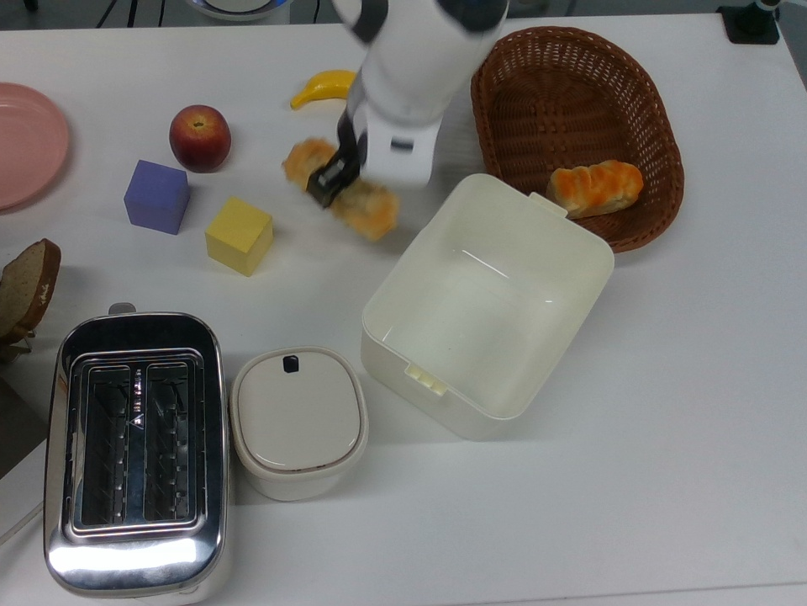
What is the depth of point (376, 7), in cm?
60.4
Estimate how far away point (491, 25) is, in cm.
56.5
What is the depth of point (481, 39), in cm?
56.9
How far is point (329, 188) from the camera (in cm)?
77.0
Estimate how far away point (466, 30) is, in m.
0.559
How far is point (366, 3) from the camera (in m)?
0.607
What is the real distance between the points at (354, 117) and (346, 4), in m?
0.103
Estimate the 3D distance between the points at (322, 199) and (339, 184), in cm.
3.0
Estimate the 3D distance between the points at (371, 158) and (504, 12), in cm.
16.3
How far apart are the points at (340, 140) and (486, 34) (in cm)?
21.5
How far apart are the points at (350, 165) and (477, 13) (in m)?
0.239
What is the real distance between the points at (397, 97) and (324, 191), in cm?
15.6
